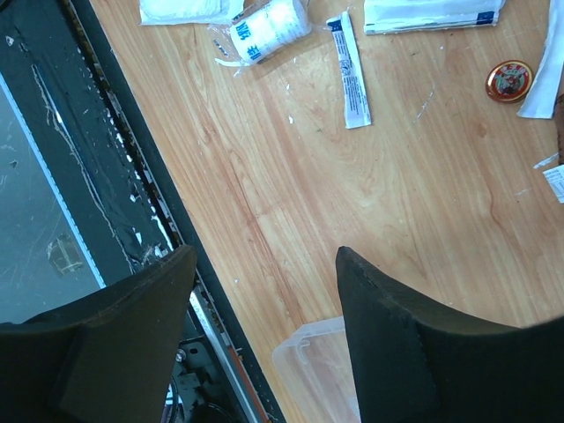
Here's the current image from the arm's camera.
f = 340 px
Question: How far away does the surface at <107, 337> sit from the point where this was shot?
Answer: Approximately 7.5 cm

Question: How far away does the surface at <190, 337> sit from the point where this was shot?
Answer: Approximately 38.3 cm

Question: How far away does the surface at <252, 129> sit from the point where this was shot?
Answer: Approximately 29.9 cm

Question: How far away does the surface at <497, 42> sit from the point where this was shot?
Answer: Approximately 22.3 cm

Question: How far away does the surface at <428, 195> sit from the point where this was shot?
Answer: Approximately 26.0 cm

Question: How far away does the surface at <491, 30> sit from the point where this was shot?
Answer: Approximately 22.3 cm

